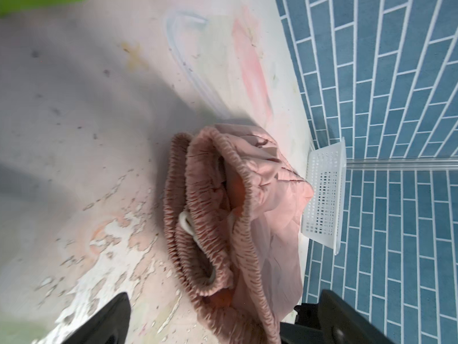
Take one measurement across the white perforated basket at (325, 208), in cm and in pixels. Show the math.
Physical size: about 29.7 cm
Opposite edges: (320, 243), (327, 146)
Size in the image = sqrt((327 - 320)^2 + (243 - 146)^2) = 97 px
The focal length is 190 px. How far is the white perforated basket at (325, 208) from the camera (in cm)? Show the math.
Distance from the camera = focal length * physical size / size in the image = 190 * 29.7 / 97 = 58.2 cm
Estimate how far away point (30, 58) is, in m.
0.105
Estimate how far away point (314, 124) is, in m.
0.728
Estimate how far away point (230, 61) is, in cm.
26.0
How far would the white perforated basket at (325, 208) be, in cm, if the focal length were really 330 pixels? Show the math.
Distance from the camera = focal length * physical size / size in the image = 330 * 29.7 / 97 = 101.0 cm
